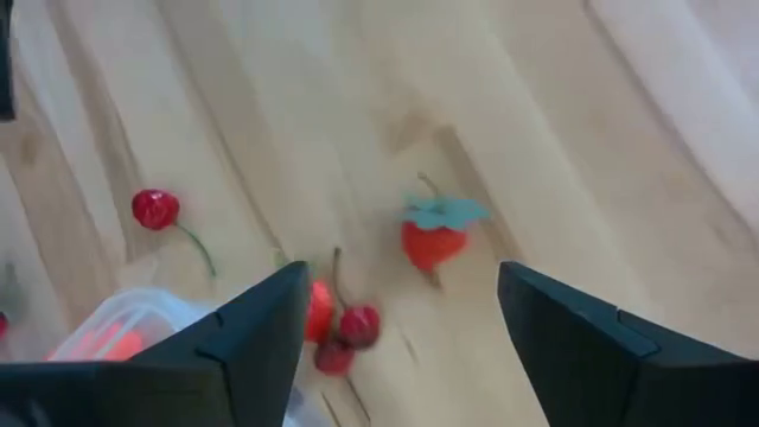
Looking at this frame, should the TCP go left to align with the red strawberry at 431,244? No.
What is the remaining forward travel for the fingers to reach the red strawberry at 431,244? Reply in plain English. Along the tool axis, the red strawberry at 431,244 sits beyond the tool tip by 87 mm.
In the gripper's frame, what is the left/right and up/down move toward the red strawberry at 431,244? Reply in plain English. The sideways and vertical offset from the gripper's axis to the red strawberry at 431,244 is 17 mm right and 30 mm down.
